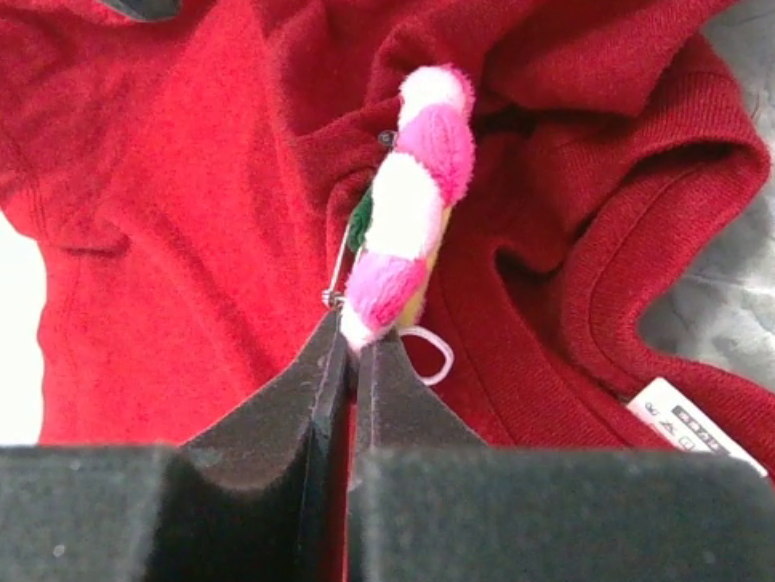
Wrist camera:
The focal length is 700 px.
Question: Would a gripper entering from the right border of the photo reach the small white label at (663,406) sooner than one entering from the left border?
a. yes
b. no
Answer: a.

Question: Hooking the small white label at (663,406) and towing it leftward across the picture would take it which way, away from the centre or toward the centre?
a. away from the centre
b. toward the centre
Answer: b.

